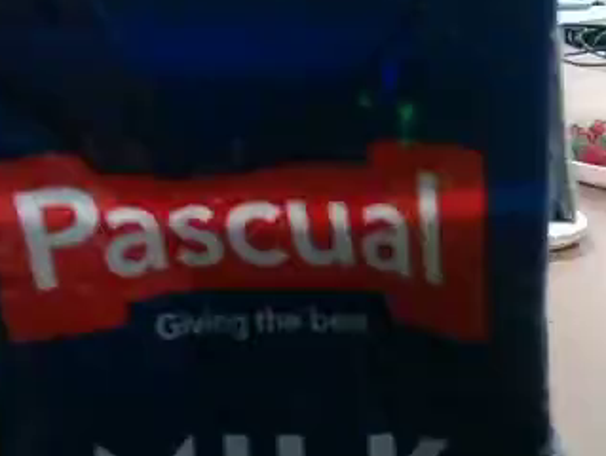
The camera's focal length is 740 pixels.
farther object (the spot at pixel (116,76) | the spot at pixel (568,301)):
The spot at pixel (568,301)
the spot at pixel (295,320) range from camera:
8.2cm
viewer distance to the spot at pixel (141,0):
7.3cm
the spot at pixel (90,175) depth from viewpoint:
8.0cm
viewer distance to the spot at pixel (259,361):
8.3cm
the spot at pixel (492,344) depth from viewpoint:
7.8cm
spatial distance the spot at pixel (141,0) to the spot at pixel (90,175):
1.8cm
